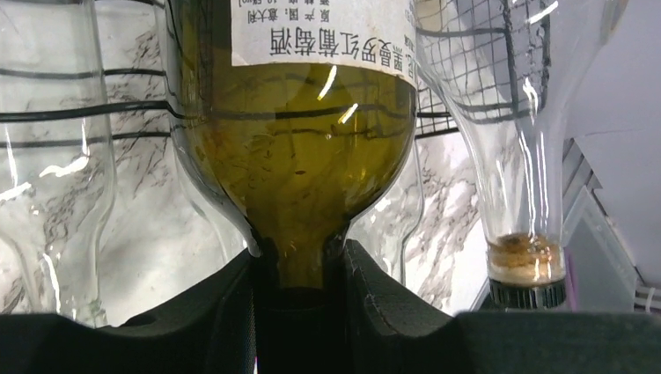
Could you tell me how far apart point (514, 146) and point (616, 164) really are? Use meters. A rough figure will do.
roughly 0.39 metres
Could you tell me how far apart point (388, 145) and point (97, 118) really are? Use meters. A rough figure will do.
roughly 0.19 metres
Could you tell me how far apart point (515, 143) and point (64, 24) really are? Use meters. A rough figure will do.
roughly 0.24 metres
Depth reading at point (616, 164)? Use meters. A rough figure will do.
roughly 0.45 metres
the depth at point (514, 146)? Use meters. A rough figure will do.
roughly 0.16 metres
